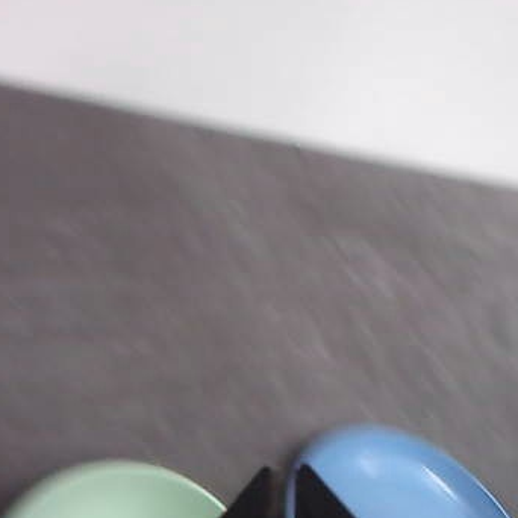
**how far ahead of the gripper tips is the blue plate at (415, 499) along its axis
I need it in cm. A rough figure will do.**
34cm.

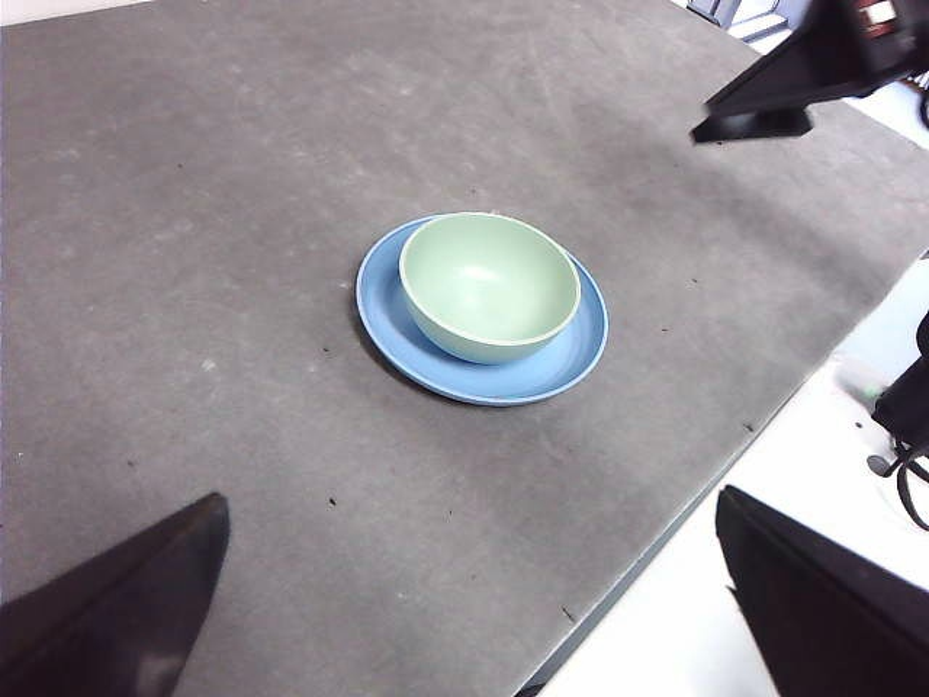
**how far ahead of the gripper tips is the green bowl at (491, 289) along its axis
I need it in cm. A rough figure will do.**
41cm.

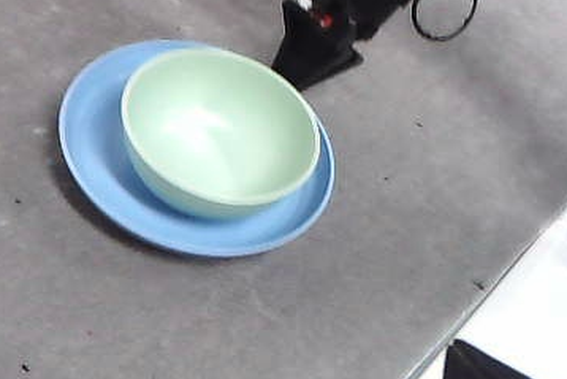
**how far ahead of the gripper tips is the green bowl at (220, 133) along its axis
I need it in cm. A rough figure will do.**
41cm.

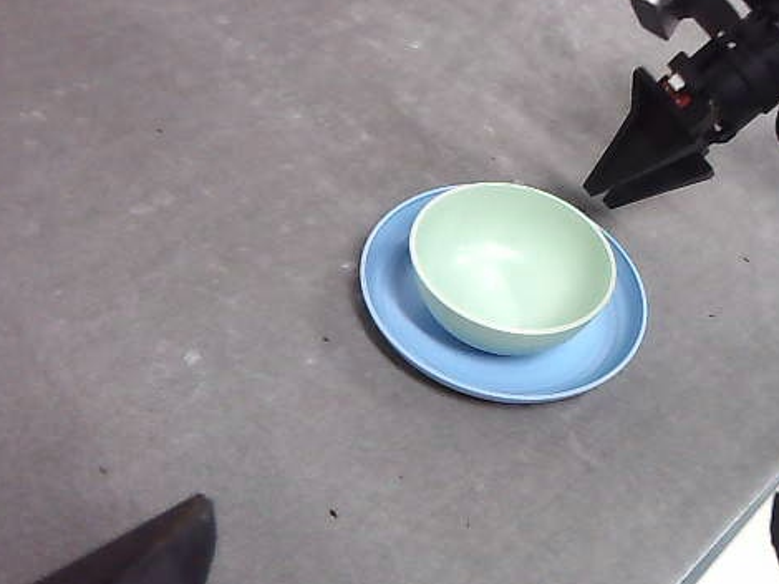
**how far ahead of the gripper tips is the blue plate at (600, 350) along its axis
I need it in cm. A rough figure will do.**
36cm.

